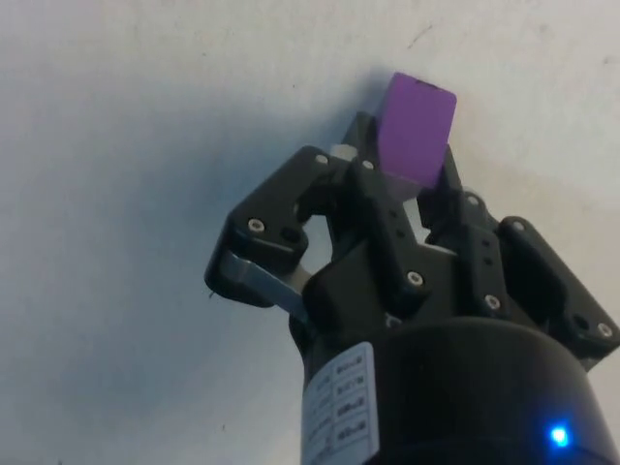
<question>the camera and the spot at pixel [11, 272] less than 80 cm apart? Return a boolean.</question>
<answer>true</answer>
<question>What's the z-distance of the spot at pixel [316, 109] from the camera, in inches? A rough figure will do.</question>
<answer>10 in</answer>
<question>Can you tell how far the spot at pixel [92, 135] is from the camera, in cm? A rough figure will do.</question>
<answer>27 cm</answer>
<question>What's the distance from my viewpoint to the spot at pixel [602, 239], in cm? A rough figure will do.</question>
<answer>31 cm</answer>
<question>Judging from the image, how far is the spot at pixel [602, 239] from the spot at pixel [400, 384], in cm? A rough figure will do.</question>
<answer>24 cm</answer>
